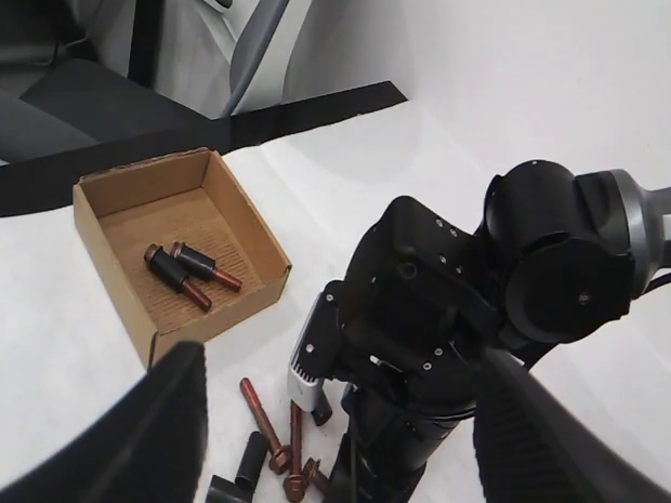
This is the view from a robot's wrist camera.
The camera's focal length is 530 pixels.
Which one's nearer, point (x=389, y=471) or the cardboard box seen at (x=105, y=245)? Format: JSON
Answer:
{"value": "point (x=389, y=471)"}
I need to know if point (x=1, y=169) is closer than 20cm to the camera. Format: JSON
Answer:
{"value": false}
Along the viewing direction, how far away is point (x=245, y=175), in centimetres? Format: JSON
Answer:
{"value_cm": 58}
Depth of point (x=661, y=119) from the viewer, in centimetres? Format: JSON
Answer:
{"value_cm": 51}
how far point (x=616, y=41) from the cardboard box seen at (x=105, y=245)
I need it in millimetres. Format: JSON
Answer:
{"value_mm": 501}
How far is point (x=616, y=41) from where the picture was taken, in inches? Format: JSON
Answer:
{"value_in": 20}
